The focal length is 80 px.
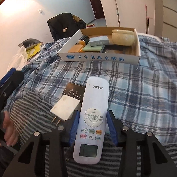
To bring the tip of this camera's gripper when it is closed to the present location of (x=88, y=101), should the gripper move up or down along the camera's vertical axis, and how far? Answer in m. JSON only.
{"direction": "up", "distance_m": 0.021}

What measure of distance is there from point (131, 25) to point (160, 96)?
1.596 m

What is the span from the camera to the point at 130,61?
0.173 metres

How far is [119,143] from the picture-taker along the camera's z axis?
0.198 ft

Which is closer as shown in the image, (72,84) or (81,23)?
(72,84)

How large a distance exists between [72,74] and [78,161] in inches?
8.16

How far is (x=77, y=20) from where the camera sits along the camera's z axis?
1.052m

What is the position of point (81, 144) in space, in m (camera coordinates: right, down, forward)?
(-0.010, 0.075, 0.095)

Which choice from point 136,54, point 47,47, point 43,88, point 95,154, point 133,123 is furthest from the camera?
point 47,47

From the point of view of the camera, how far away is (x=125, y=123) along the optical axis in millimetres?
128

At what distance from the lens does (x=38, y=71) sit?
0.284m

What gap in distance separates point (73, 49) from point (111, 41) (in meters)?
0.135

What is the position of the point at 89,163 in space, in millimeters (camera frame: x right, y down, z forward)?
(-1, 100, 79)

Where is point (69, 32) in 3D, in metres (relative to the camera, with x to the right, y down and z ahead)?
(-0.324, -0.948, 1.166)

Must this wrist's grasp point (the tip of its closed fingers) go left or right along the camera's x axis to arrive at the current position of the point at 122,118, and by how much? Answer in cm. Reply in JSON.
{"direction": "right", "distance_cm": 5.5}

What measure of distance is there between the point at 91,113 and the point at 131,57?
149 mm

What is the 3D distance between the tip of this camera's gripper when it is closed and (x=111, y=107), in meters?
0.044

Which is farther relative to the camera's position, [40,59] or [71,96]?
[40,59]

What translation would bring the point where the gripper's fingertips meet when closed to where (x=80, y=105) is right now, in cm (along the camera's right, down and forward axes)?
(-2.2, -0.8, 2.6)

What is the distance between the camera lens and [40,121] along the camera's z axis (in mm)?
139

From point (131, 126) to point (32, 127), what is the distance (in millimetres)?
196

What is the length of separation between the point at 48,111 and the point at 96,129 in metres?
0.123

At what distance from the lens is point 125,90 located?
162 millimetres

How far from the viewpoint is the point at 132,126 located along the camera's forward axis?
121mm

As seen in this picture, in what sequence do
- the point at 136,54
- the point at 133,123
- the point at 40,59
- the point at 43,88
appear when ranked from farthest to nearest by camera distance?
the point at 40,59
the point at 43,88
the point at 136,54
the point at 133,123

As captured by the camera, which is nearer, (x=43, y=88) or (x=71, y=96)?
(x=71, y=96)

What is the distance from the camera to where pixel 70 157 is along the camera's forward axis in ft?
0.317
